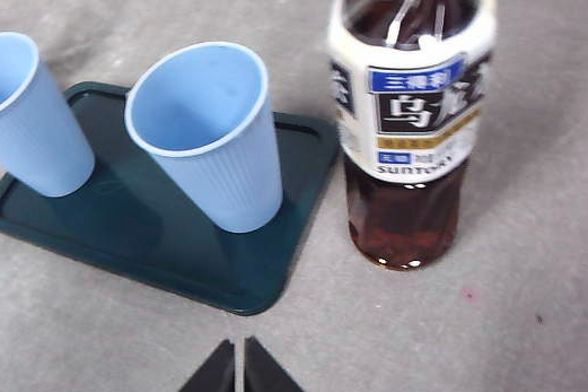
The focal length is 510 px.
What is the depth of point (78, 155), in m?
0.40
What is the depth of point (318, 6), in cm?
46.0
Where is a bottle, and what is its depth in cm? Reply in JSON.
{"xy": [412, 32], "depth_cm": 17.9}
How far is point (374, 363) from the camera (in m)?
0.30
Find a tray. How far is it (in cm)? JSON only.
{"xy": [129, 224], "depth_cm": 38.9}
